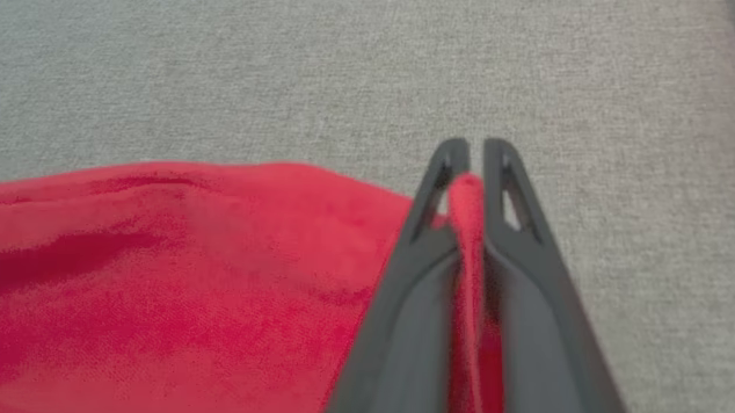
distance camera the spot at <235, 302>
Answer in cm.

Approx. 16.0 cm.

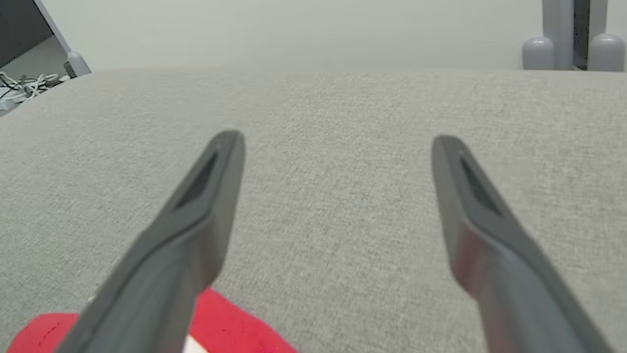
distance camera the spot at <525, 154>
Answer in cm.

Approx. 25.5 cm.

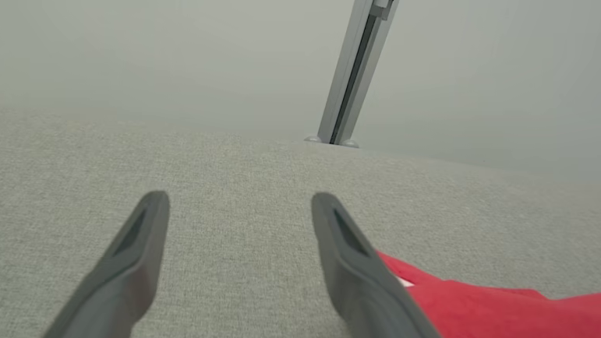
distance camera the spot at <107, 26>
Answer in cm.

Approx. 60.6 cm.

